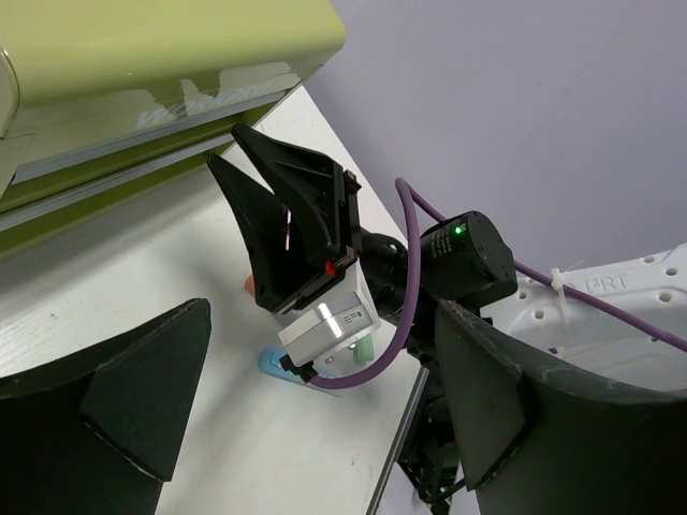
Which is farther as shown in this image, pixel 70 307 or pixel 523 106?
pixel 523 106

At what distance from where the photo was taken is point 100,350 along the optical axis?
0.10m

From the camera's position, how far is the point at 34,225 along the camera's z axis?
29.2 centimetres

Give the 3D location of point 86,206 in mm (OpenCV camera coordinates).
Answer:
(-194, -43, 325)

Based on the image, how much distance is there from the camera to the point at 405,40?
63.6 cm

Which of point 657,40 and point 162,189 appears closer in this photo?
point 162,189

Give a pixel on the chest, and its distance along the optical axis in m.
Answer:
(162, 64), 0.185 m

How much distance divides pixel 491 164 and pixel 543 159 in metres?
0.08

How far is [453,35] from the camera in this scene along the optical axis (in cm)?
60.8

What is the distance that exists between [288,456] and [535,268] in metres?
0.54

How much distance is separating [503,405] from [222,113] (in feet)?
0.92

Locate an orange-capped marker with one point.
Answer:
(249, 283)

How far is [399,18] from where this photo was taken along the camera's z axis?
62.4 cm

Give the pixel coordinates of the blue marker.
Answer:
(276, 366)

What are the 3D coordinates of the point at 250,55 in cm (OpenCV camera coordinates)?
(-4.9, -11.9, 24.1)

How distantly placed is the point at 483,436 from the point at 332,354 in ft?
0.47

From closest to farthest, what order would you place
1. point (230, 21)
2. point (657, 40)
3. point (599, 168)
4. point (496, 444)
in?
point (496, 444) < point (230, 21) < point (657, 40) < point (599, 168)

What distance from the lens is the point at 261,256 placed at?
0.30 m

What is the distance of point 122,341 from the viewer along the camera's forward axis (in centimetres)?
10.1

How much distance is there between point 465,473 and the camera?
113mm
